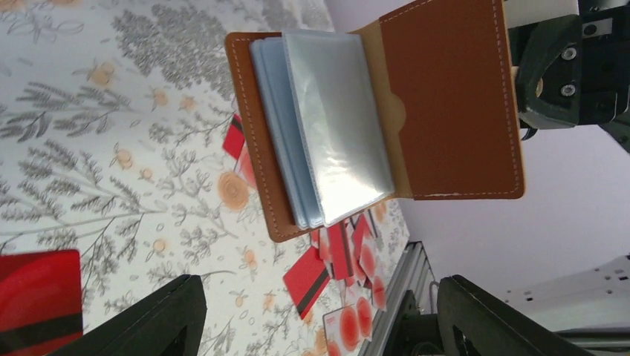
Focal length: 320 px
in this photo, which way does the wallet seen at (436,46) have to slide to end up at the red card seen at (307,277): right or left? Left
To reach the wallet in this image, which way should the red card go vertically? Up
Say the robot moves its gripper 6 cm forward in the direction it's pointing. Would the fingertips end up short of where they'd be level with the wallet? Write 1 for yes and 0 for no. 1
